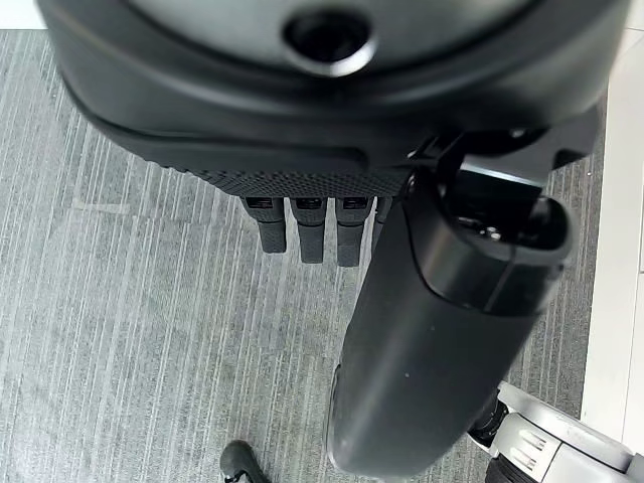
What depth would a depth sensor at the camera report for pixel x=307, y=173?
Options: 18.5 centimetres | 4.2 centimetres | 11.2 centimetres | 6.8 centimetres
6.8 centimetres
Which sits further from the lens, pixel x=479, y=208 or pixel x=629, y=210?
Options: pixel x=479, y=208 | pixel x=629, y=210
pixel x=629, y=210
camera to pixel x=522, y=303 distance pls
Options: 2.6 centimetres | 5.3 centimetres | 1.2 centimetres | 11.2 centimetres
5.3 centimetres
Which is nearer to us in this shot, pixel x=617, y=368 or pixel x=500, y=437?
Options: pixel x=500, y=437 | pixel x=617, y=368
pixel x=500, y=437
